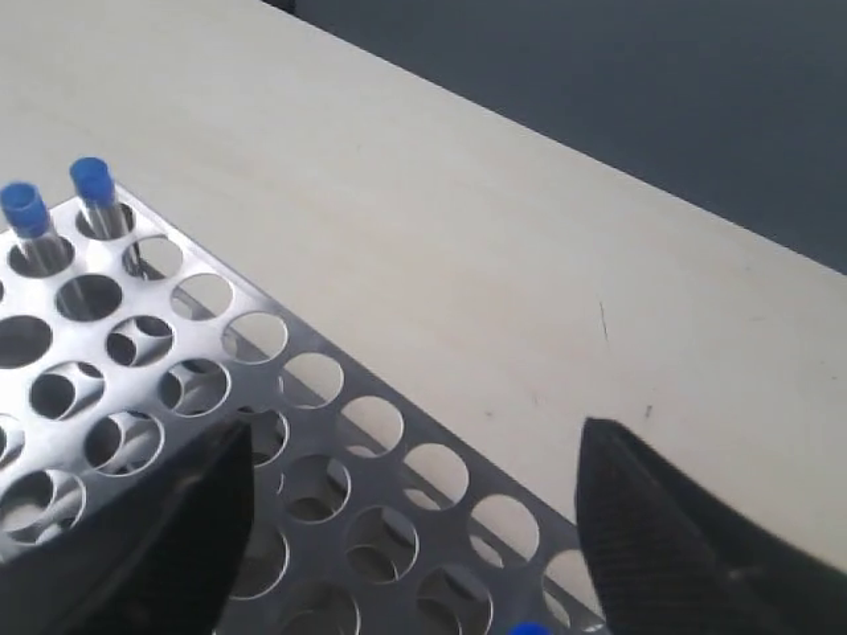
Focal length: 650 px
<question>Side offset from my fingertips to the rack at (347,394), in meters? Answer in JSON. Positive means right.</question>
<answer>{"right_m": -0.024}</answer>
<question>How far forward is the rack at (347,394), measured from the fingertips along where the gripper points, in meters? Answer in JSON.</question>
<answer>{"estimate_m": 0.093}</answer>
